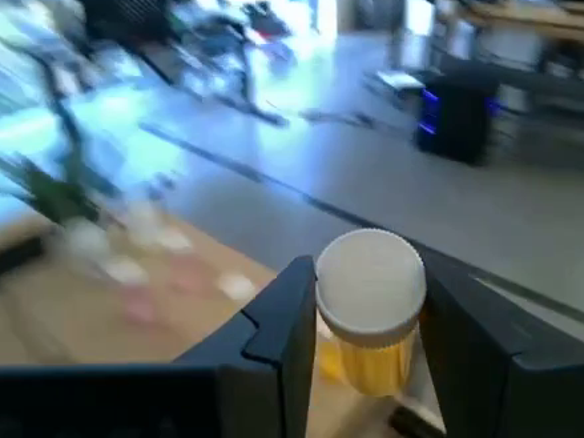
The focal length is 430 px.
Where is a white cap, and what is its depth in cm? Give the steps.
Pixel: (370, 272)
Opposite edges: (371, 229), (371, 346)
Size in pixels = 346 - 229 = 117 px
Real size ~ 2.6 cm
Distance = focal length * real size / size in pixels = 430 * 2.6 / 117 = 9.6 cm
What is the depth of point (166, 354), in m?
0.396
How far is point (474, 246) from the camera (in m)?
2.132
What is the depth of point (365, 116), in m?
3.522
